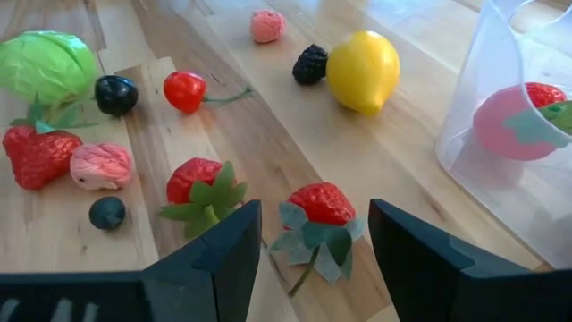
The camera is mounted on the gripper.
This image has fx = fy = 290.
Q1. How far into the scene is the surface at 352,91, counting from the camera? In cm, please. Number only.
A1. 16.5

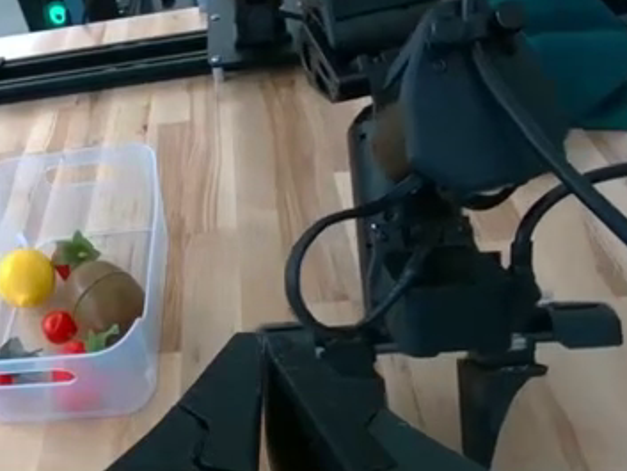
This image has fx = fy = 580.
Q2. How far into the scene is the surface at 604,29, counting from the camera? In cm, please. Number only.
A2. 57.5

